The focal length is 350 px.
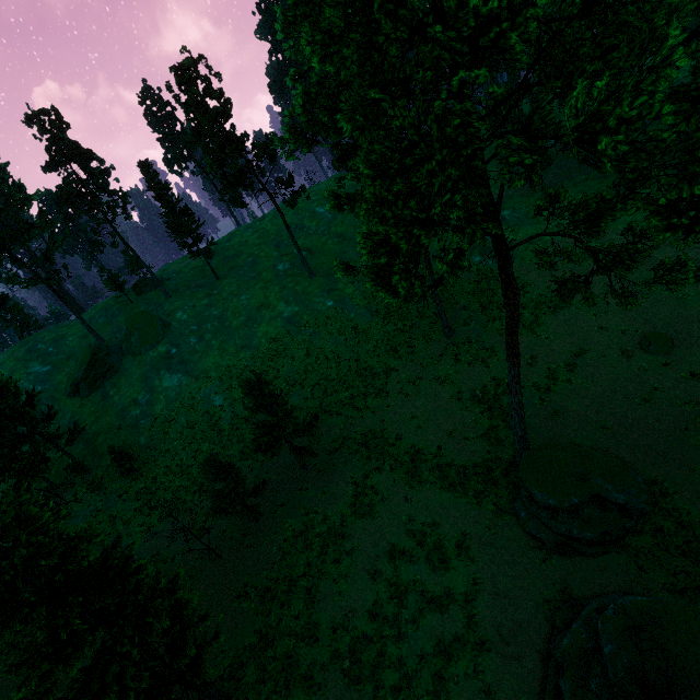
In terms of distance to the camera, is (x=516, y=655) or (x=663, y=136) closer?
(x=663, y=136)

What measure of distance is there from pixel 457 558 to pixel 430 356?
16.4 meters

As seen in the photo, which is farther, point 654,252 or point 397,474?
point 654,252

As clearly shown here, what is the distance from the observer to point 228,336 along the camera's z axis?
41656mm

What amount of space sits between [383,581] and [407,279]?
15.7m

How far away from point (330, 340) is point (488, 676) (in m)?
28.1

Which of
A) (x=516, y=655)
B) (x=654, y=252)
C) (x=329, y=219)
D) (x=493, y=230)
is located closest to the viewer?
(x=493, y=230)

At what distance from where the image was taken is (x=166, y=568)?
22.3 m

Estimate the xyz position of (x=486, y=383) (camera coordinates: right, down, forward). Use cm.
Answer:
(988, 242, 2539)

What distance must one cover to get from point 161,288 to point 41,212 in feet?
84.4

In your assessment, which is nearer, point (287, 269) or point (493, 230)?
point (493, 230)

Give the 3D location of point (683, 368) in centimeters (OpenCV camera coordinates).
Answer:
(1961, 106, 2061)

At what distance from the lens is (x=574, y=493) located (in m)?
16.0

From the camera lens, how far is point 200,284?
50.1m

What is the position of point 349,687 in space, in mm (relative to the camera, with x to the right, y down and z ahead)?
(-24, 14604, 15148)

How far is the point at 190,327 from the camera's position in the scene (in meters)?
43.5

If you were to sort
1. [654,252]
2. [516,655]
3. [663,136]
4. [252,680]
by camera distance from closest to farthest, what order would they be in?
[663,136] → [516,655] → [252,680] → [654,252]

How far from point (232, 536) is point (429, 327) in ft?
76.5

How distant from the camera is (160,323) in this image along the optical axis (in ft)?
141

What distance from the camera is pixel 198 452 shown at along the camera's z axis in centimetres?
3095

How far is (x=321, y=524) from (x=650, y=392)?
69.0ft

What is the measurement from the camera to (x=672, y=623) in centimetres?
1077

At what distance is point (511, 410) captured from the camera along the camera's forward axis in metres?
18.1
